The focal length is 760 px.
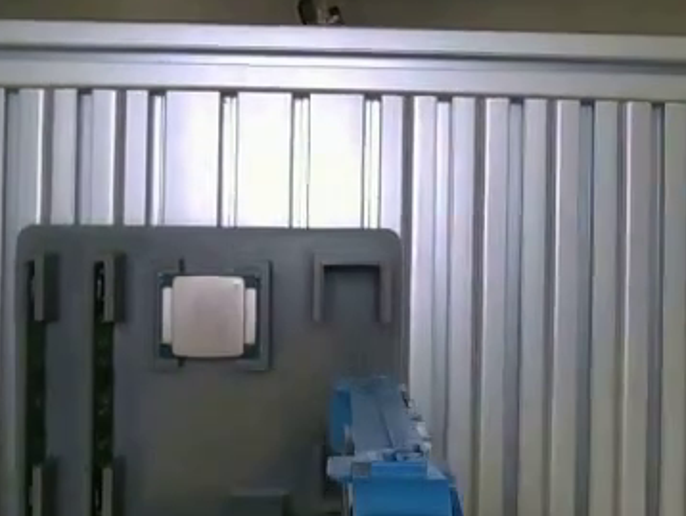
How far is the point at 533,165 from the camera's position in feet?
1.379

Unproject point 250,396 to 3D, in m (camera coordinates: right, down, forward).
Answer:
(-0.050, 0.073, 0.403)

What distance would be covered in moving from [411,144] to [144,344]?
18.1 centimetres

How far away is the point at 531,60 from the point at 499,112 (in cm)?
3.9

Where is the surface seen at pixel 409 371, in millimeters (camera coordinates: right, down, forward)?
(36, 62, 415)

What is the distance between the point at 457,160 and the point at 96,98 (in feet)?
0.660

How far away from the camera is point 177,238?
15.87 inches

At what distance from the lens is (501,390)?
0.416 meters

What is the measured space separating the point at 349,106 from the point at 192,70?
8.9cm

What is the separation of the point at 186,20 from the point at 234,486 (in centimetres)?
102.3

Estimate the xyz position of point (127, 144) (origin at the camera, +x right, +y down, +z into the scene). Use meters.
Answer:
(-0.118, -0.062, 0.412)

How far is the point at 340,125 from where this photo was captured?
417mm

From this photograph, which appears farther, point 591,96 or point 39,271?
point 591,96

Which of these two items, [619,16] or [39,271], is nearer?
[39,271]

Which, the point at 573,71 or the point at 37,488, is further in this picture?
the point at 573,71

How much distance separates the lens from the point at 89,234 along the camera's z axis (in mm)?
401

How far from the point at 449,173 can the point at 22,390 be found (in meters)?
0.253

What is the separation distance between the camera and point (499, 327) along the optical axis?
16.41 inches

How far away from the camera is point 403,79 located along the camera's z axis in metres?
0.418

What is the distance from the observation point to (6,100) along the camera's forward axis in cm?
41.4

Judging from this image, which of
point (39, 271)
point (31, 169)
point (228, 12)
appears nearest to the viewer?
point (39, 271)

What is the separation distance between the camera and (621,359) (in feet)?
1.383

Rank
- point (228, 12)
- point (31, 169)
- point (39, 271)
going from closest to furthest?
point (39, 271)
point (31, 169)
point (228, 12)
